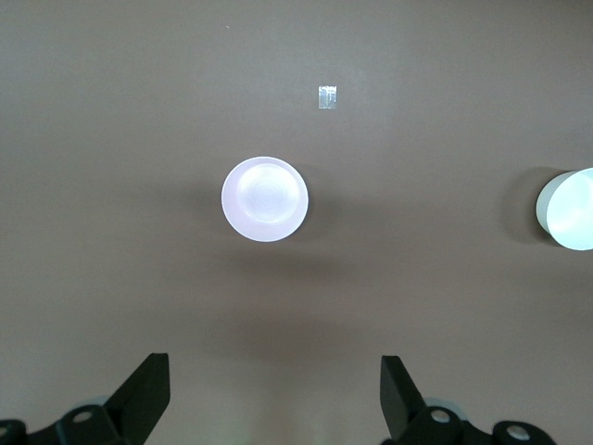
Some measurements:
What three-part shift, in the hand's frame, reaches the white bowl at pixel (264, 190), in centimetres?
4.2 to the left; 8.3 up; 37.8 forward

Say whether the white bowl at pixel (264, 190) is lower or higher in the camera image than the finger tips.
higher

